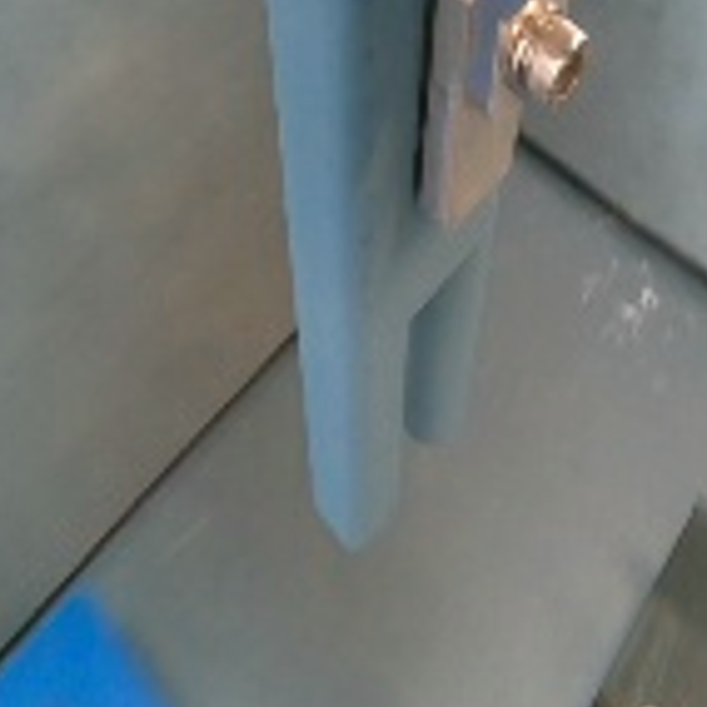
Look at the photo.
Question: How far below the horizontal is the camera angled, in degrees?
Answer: 55°

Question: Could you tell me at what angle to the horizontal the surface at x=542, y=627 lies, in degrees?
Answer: 0°

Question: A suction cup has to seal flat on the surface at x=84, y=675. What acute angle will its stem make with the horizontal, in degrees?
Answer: 89°

